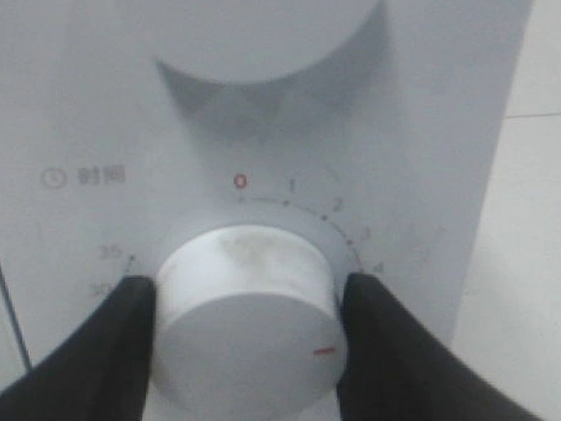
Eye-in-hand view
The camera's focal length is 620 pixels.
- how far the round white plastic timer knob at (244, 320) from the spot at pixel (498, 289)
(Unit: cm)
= 20.5
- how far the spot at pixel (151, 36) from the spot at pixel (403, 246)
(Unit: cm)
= 6.8
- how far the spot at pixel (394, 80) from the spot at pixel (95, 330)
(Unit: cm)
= 6.1
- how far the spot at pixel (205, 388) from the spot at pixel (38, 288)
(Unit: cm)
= 3.6
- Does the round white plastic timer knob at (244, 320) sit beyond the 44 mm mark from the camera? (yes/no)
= Yes.
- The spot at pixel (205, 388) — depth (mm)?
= 114
